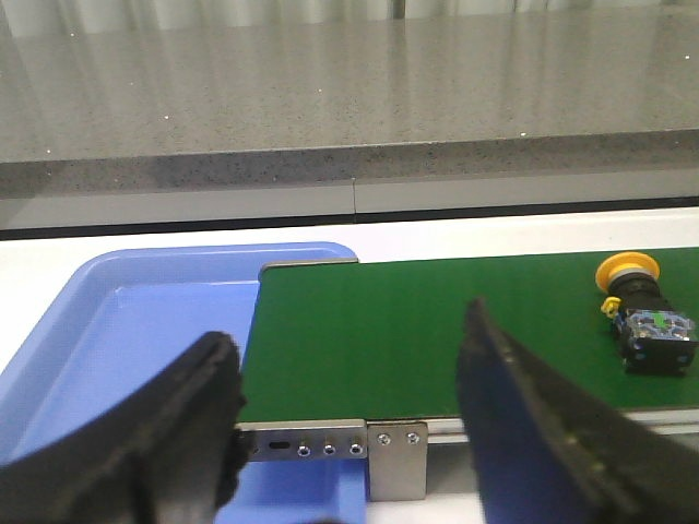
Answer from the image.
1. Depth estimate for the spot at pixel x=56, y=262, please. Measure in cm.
55.0 cm.
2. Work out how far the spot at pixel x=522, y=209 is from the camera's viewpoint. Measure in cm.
60.2 cm.
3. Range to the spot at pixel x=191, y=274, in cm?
50.5 cm.
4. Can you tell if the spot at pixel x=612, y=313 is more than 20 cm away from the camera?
Yes.
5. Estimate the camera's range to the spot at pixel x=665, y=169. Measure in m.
0.563 m.
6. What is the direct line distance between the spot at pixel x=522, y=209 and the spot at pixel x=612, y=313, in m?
0.274 m.
